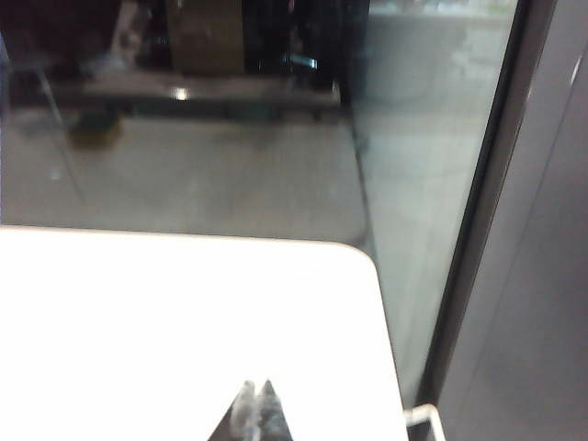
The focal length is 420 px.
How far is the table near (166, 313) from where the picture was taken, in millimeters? around 385 millimeters
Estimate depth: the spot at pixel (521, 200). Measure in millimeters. around 406 millimeters
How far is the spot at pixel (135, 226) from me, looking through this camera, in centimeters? around 49.3 centimeters
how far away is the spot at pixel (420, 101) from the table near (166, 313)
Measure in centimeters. around 31.5 centimeters
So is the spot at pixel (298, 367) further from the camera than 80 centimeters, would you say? no
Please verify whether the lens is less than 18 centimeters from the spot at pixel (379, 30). no
